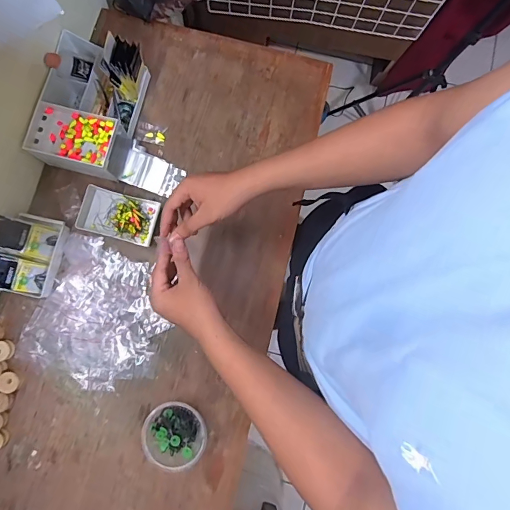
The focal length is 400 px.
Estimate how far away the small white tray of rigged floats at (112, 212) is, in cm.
73.7
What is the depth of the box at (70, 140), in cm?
72.5
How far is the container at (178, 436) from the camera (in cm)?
66.9
